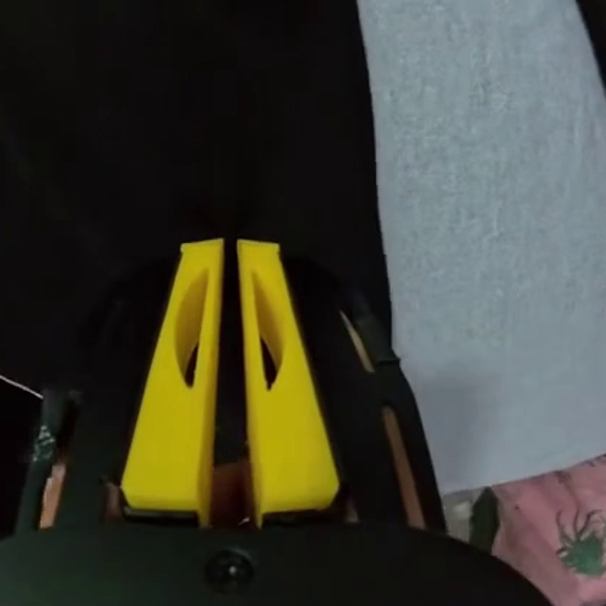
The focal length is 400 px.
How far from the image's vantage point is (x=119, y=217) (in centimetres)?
12.3

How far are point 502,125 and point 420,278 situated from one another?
0.198 ft

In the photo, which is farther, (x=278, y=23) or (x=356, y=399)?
(x=278, y=23)

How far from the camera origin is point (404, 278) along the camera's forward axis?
13.9 centimetres

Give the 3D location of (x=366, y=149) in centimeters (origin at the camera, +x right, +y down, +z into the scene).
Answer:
(2.1, -4.8, 12.2)

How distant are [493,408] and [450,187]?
0.096m

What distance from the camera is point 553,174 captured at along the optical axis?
12.7cm

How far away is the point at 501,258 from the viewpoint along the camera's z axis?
13.8 cm

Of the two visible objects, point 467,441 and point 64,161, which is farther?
point 467,441

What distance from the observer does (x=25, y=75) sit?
9.8 centimetres

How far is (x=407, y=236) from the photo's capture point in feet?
0.439

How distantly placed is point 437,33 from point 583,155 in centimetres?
7.1

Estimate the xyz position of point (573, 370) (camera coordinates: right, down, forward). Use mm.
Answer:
(121, 32, 159)

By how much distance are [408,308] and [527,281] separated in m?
0.048

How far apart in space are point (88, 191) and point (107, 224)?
0.043ft

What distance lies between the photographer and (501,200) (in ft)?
0.427

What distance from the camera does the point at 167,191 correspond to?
4.76 inches

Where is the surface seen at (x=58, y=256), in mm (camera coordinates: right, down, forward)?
(-88, -15, 126)

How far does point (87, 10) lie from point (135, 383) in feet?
0.380

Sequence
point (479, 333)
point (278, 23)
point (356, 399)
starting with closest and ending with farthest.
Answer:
point (356, 399)
point (278, 23)
point (479, 333)

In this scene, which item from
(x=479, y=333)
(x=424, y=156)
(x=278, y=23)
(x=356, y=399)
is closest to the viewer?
(x=356, y=399)

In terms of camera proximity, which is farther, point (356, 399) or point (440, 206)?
point (440, 206)

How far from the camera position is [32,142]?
108 mm
